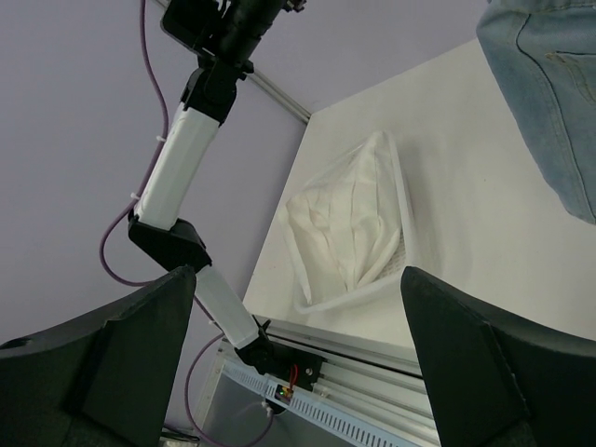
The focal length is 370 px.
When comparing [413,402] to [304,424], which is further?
[304,424]

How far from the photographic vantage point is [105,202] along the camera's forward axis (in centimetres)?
86.7

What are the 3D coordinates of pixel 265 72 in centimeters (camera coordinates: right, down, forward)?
(-11.2, -48.6, 113.7)

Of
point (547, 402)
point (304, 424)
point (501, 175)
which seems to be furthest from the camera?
point (304, 424)

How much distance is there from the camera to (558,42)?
0.970 feet

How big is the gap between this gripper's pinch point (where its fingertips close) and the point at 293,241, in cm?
59.0

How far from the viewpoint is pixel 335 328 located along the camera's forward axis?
29.42 inches

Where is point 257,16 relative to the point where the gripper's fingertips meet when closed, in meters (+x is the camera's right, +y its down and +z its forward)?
(-0.055, -0.288, 0.311)

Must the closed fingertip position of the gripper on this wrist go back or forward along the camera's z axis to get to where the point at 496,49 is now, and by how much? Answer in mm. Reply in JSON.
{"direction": "forward", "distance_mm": 199}

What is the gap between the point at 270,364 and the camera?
2.410 feet

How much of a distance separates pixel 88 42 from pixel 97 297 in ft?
1.99

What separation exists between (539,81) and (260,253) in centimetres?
85.4

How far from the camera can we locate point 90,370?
0.08 meters

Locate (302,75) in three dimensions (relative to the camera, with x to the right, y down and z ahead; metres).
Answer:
(0.001, -0.462, 1.107)

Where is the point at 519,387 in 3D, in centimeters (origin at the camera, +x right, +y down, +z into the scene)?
(4.3, 3.1, 7.1)

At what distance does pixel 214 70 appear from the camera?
49.2cm

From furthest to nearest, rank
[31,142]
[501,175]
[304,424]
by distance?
[31,142]
[304,424]
[501,175]

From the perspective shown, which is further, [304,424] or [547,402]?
[304,424]

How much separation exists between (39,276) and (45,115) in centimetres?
35.5

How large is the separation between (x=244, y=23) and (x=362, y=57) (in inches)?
23.18

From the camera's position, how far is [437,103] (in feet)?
2.69

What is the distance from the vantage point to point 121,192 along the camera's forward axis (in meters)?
0.89

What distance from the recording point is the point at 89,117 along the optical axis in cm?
85.6

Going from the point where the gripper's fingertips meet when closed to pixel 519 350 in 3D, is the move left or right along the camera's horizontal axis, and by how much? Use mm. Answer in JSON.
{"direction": "right", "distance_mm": 45}

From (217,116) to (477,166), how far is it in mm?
469

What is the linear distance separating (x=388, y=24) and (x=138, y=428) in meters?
0.96

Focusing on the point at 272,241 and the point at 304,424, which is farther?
the point at 272,241
